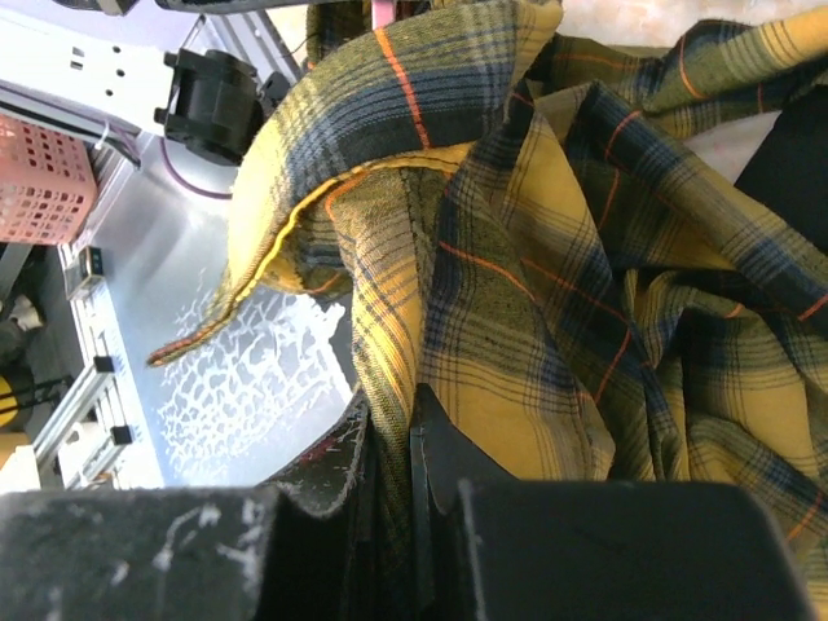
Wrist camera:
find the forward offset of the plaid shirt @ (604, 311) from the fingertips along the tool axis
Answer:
Roughly 0.091 metres ahead of the tips.
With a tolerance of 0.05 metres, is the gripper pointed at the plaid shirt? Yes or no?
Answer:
no
